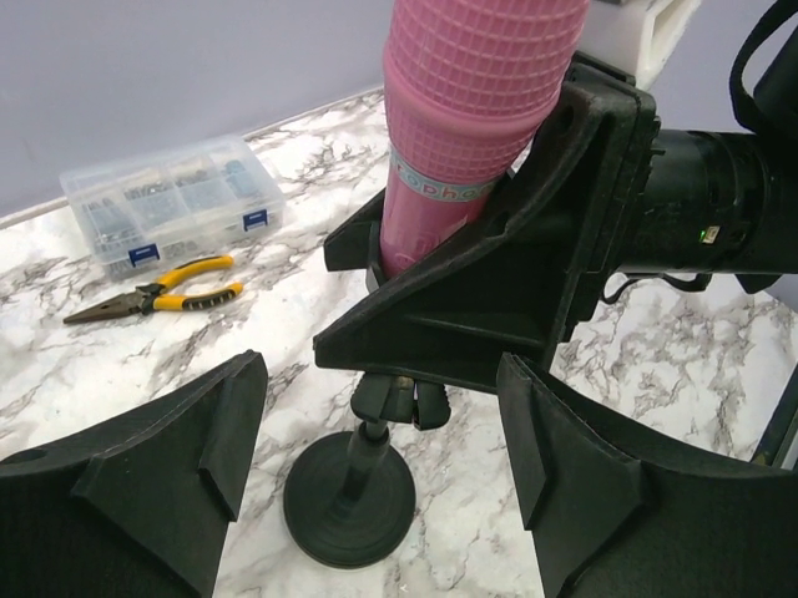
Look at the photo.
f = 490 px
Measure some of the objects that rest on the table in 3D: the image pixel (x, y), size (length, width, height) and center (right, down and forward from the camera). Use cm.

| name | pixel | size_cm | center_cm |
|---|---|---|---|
| black round-base stand | [350, 497] | [10.5, 9.9, 14.9] | [-3.0, 12.7, 35.0] |
| clear plastic organizer box | [134, 216] | [19.6, 14.3, 4.5] | [-24.3, -10.3, 54.4] |

